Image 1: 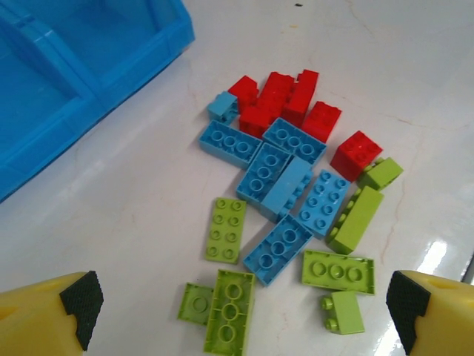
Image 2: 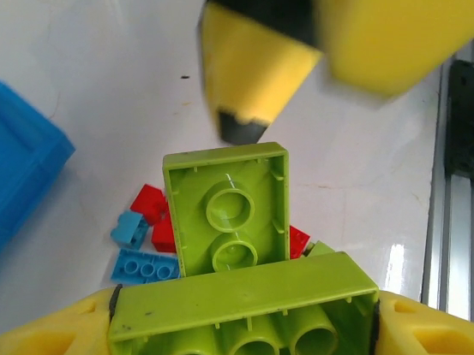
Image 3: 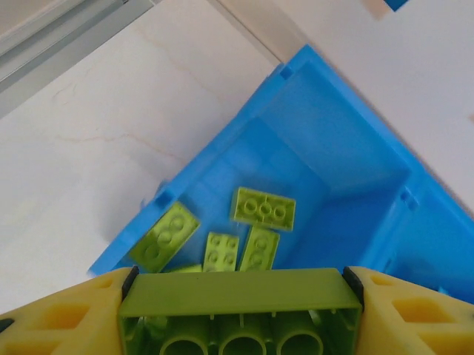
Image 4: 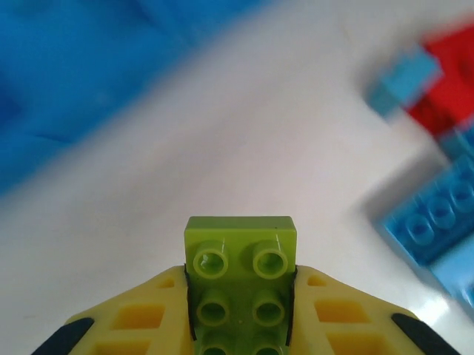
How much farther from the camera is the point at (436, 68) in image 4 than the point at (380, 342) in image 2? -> 3.6 inches
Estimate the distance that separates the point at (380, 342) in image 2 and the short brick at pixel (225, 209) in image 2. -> 2.1 inches
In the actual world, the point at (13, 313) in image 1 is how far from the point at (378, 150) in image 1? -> 11.7 inches
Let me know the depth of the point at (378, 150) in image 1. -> 11.3 inches
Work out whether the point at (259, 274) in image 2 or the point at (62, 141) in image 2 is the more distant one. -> The point at (62, 141) in image 2
